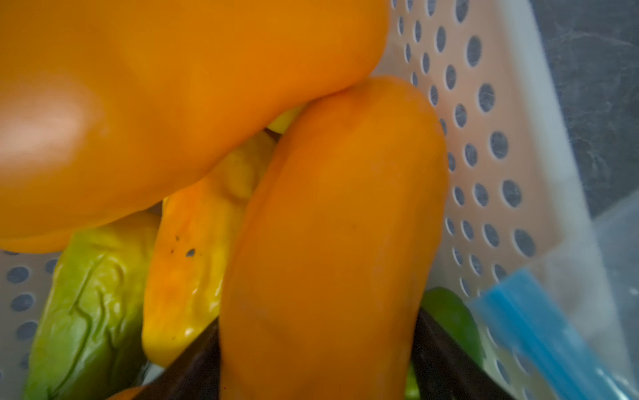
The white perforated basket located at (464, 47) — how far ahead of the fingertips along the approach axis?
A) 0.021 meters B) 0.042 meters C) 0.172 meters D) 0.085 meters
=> A
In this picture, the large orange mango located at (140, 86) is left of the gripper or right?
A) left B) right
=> A
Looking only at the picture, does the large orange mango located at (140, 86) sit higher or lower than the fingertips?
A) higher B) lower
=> A
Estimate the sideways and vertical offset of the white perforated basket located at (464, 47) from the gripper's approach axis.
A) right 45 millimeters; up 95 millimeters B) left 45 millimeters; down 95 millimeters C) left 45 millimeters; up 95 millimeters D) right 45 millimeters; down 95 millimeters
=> A
